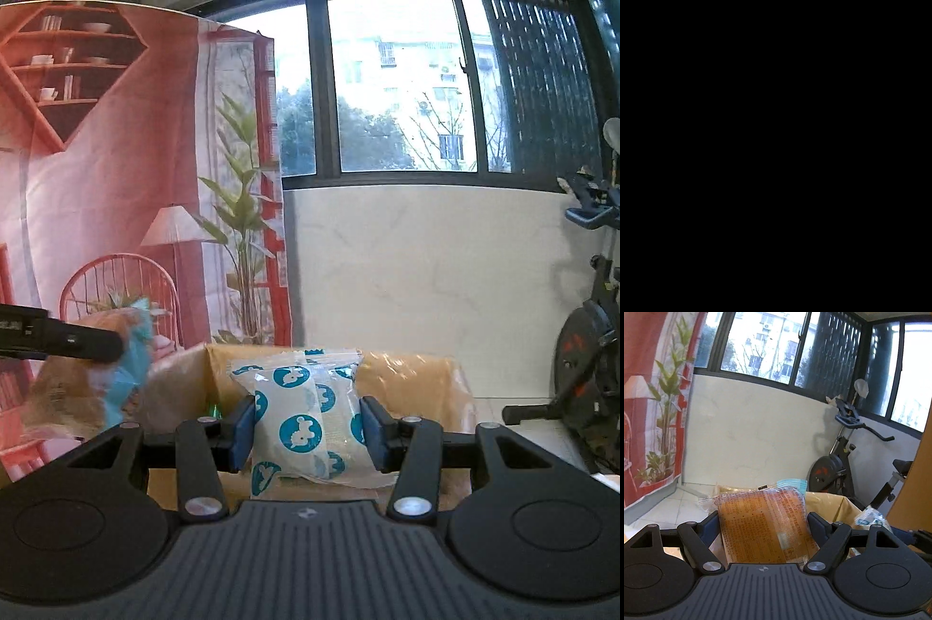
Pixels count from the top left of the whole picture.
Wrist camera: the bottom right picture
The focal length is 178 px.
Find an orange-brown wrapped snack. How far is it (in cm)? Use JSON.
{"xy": [765, 525], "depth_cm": 12.6}
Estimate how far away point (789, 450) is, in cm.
167.1
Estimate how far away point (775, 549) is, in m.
0.12
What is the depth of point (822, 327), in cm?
131.5
